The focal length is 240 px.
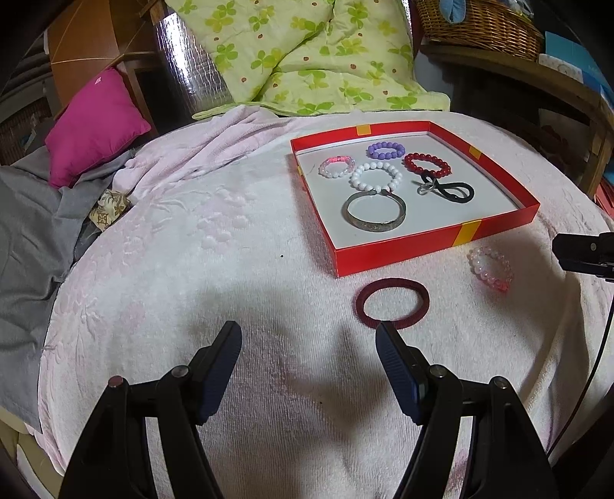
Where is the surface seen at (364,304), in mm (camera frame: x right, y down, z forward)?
(44, 31, 172)

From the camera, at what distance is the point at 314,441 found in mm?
116

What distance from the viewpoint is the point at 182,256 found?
0.807 feet

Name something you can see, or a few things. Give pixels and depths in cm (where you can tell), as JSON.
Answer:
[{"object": "silver foil sheet", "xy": [188, 69]}, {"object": "pale towel", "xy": [238, 215], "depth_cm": 27.8}, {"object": "red box", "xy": [395, 253], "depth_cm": 18.0}]

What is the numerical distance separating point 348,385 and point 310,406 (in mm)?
28

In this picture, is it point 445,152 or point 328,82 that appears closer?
point 445,152

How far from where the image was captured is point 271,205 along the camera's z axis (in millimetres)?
281

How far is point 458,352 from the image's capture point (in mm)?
133

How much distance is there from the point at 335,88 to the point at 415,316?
0.74m

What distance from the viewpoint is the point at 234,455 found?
0.11 meters

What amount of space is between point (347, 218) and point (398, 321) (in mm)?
116

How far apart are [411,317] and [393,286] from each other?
0.03 metres

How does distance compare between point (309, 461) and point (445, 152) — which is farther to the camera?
point (445, 152)

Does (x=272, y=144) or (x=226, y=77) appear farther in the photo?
(x=226, y=77)

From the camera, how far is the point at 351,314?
0.17 metres

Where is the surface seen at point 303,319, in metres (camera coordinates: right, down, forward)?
(-0.003, 0.042, 0.175)

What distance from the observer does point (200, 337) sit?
17.5 centimetres

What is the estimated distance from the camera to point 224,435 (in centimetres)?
12.2
